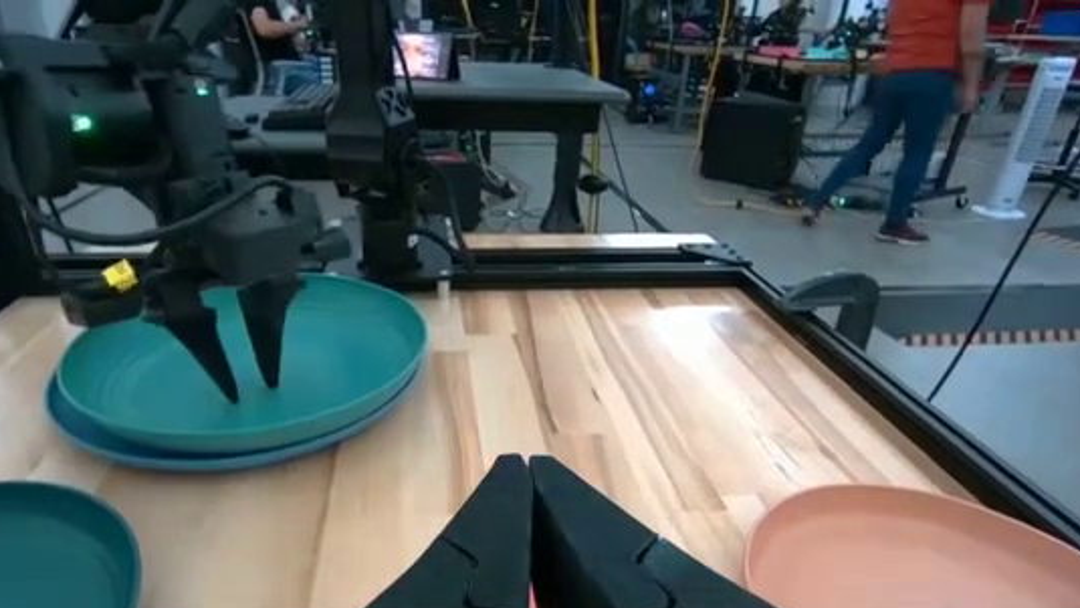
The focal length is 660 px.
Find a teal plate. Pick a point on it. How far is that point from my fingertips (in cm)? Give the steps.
Where the fingertips would meet: pixel (536, 478), depth ~ 10.9 cm
Teal plate: pixel (136, 382), depth ~ 46.9 cm
Ahead = object depth - fingertip depth = 46.9 - 10.9 = 36.0 cm
Right of the fingertips ~ -25.3 cm
Down from the fingertips ~ -0.7 cm
Distance = sqrt(ahead**2 + right**2 + down**2) = sqrt(36.0**2 + (-25.3)**2 + (-0.7)**2) = 44.0 cm
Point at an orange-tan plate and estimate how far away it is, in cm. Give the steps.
Position in the image: (862, 548)
Edge pixels: (745, 551), (1074, 551)
Size in the image = 1074 - 745 = 329 px
Real size ~ 16.2 cm
Distance from the camera = focal length * real size / size in the image = 660 * 16.2 / 329 = 32.5 cm
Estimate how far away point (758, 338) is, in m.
0.571
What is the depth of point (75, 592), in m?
0.300
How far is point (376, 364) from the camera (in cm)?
49.1
